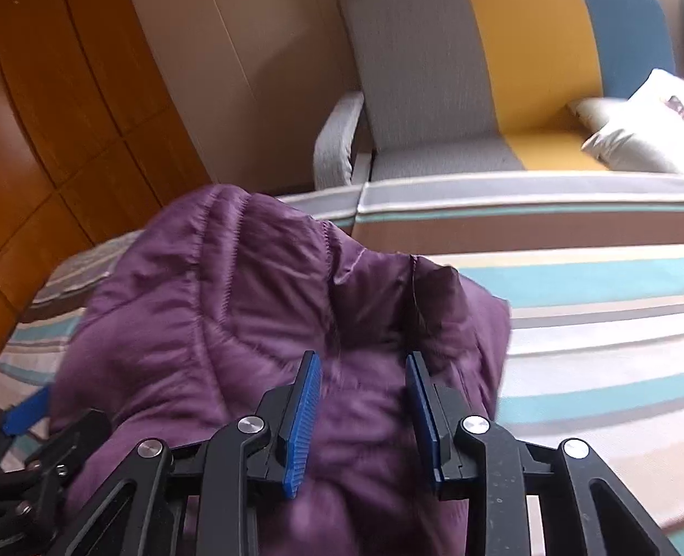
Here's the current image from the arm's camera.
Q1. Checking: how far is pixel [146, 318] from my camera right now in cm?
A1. Approximately 15.1 centimetres.

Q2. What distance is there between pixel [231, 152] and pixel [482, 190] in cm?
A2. Approximately 144.5 centimetres.

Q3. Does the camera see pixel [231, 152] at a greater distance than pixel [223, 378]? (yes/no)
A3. Yes.

